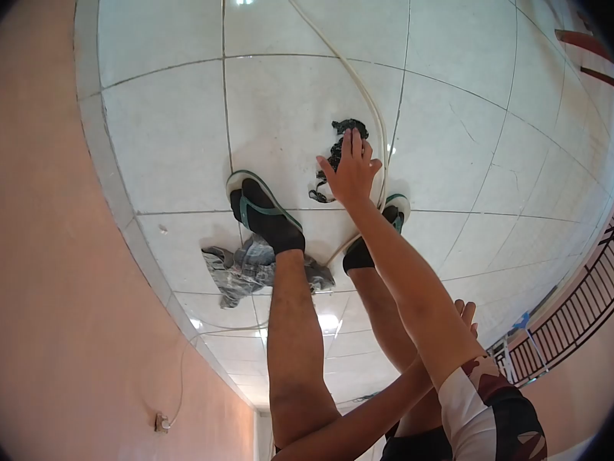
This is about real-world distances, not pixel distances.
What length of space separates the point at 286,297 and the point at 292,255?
0.116 m

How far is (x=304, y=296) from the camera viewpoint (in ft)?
1.631

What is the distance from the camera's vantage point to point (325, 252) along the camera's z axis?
2.508 feet

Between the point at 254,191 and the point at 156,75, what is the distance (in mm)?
383

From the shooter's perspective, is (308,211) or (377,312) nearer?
(377,312)

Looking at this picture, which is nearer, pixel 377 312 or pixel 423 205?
pixel 377 312

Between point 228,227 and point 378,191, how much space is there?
1.448ft

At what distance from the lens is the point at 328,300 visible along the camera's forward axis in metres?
0.965

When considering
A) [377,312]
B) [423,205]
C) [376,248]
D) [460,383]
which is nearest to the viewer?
[460,383]

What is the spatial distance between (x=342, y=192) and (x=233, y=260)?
41.5 cm

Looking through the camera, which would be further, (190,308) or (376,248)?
(190,308)

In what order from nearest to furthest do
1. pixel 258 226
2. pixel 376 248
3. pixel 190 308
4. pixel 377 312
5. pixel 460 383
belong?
pixel 460 383 < pixel 376 248 < pixel 377 312 < pixel 258 226 < pixel 190 308

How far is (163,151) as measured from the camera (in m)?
0.490

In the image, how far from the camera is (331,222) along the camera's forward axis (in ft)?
2.254

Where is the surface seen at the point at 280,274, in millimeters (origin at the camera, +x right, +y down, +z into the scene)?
(-62, 102, 536)

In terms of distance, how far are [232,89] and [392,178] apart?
0.459 metres

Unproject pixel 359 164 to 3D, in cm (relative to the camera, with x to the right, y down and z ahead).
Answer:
(11.2, -13.9, 48.1)

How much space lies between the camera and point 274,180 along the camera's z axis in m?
0.589

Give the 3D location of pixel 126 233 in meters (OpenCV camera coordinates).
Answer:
(-0.537, 0.008, 0.553)

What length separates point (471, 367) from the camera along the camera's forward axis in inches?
7.11

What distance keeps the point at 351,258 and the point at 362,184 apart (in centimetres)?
34.5

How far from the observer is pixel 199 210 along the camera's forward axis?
0.617 metres

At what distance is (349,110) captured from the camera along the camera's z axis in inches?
18.96
